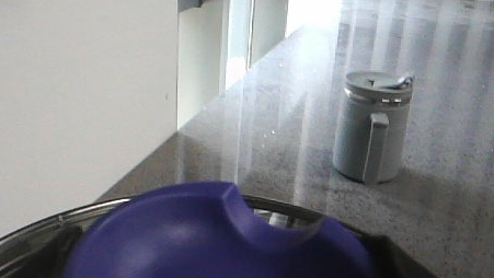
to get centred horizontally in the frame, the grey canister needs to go left.
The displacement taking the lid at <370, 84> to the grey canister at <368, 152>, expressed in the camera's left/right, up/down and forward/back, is 8 millimetres to the left, 84 millimetres down and 19 millimetres back.
